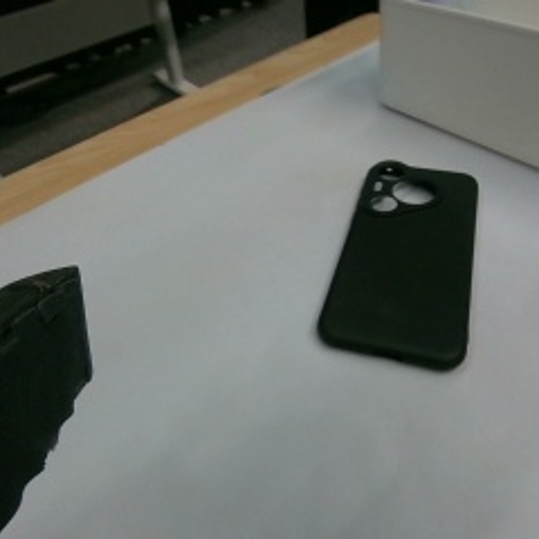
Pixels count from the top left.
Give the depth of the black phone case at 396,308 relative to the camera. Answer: The distance from the camera to the black phone case at 396,308 is 10.5 in.
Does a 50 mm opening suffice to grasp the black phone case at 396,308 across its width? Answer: no
